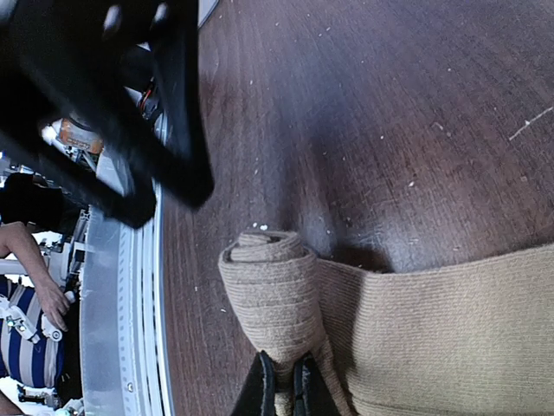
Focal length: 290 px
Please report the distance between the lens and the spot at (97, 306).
39.6cm
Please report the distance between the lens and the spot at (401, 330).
7.6cm
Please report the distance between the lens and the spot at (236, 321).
13.8cm
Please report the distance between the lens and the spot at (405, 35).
10.1cm
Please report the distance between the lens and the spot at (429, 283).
7.3cm
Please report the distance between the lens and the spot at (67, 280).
71.0cm
